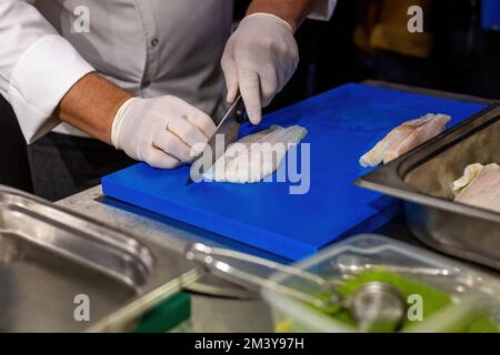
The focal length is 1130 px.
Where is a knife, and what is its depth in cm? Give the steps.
Location: (219, 140)
Edges: (187, 185), (243, 103)
Span in pixels = √((243 - 187)² + (185 - 103)²) = 99 px
True span ≈ 14.9 cm
Distance from the camera = focal length · true span / span in pixels = 1130 · 14.9 / 99 = 170.1 cm
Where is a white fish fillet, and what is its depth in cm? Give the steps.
Location: (256, 155)
Edges: (208, 179), (305, 129)
Span in pixels = √((305 - 208)² + (179 - 129)²) = 109 px
True span ≈ 15.9 cm
Distance from the camera = focal length · true span / span in pixels = 1130 · 15.9 / 109 = 164.8 cm
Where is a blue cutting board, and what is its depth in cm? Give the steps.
Location: (272, 201)
Edges: (106, 194), (482, 108)
Span in pixels = √((482 - 106)² + (194 - 108)²) = 386 px
True span ≈ 53.8 cm
Distance from the camera = focal length · true span / span in pixels = 1130 · 53.8 / 386 = 157.5 cm
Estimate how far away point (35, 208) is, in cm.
145.5
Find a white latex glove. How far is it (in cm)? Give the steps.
Location: (259, 61)
Edges: (250, 120), (271, 14)
Span in pixels = √((271 - 250)² + (120 - 14)²) = 108 px
True span ≈ 17.5 cm
Distance from the camera = focal length · true span / span in pixels = 1130 · 17.5 / 108 = 183.1 cm
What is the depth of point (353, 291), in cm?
122.1
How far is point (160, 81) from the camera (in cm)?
197.5
